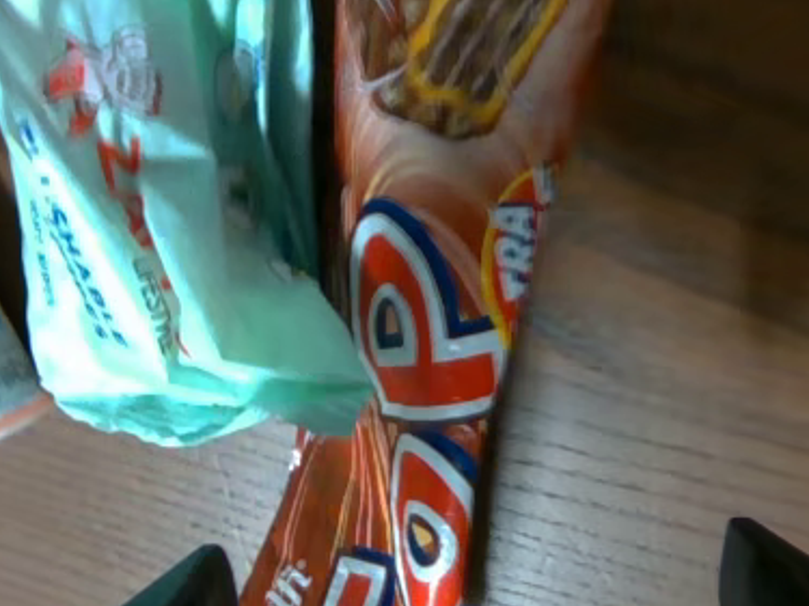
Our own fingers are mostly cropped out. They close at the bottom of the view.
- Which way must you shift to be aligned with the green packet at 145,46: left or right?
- I'm going with left.
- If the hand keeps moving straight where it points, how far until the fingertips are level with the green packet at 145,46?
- Approximately 2.8 cm.
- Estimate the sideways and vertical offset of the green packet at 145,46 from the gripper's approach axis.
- It's 4.1 cm left and 6.8 cm up in the gripper's frame.
